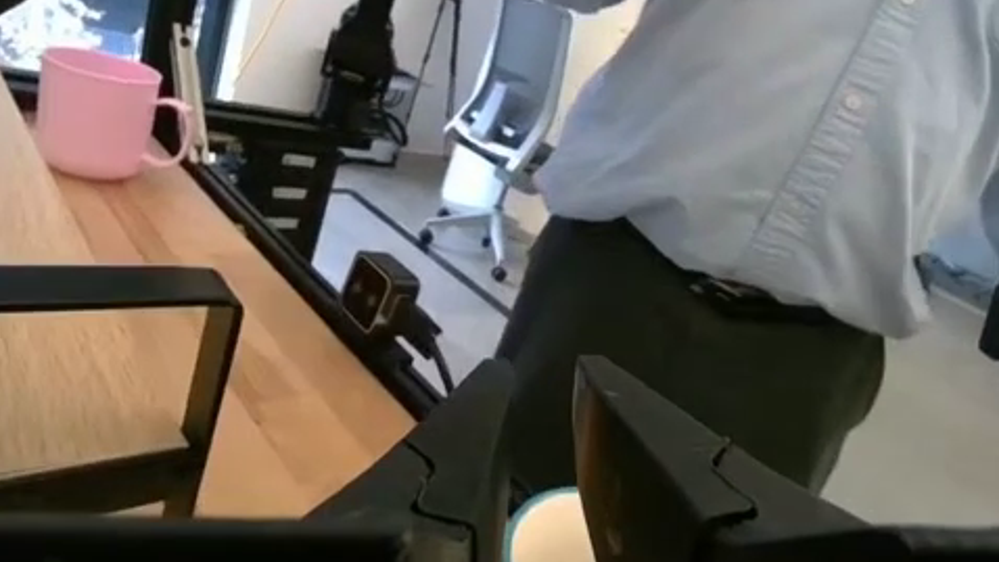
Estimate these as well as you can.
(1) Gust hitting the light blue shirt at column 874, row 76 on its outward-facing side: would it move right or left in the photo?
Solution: left
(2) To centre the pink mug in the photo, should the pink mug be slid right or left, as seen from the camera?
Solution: right
